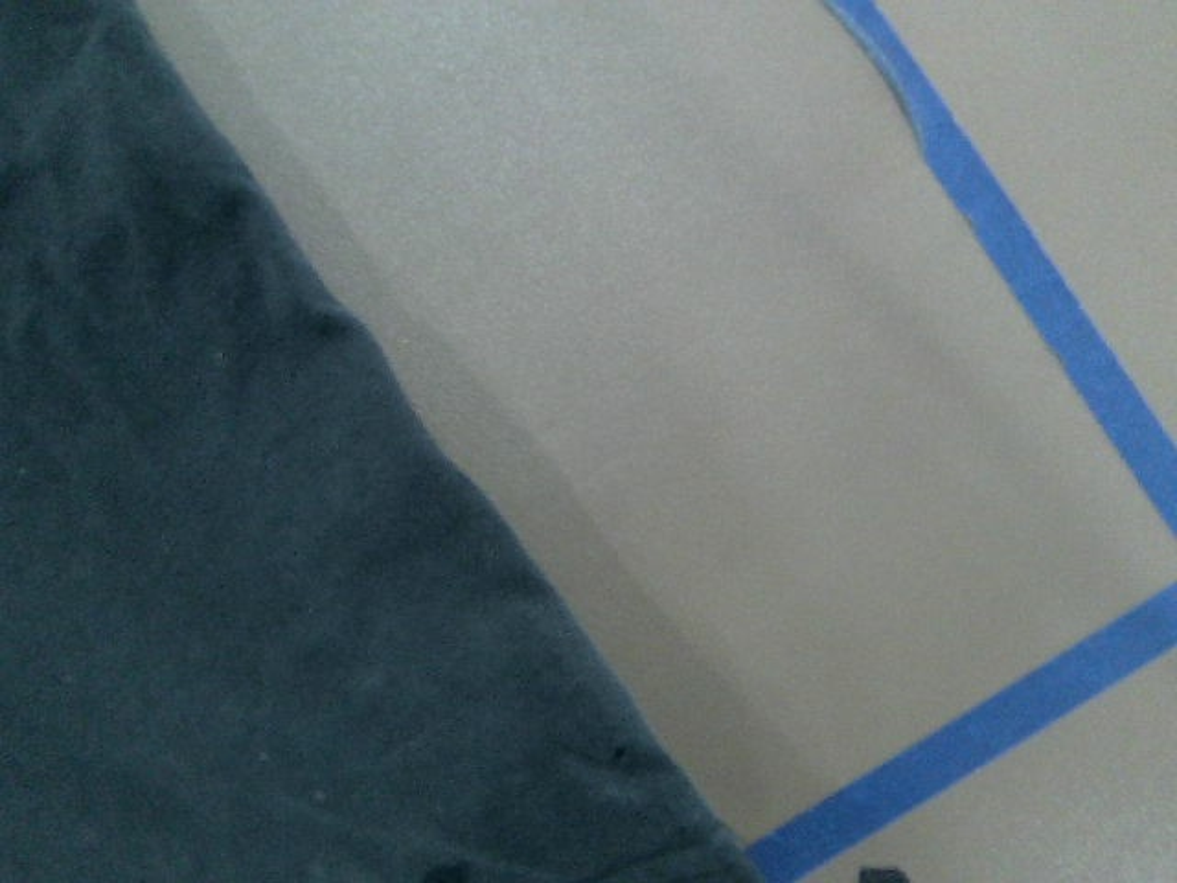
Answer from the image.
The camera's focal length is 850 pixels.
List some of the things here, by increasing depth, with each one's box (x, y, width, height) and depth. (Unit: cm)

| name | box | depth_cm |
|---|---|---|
| blue tape | [748, 0, 429, 883] | 16.1 |
| dark gray cloth | [0, 0, 756, 883] | 16.4 |

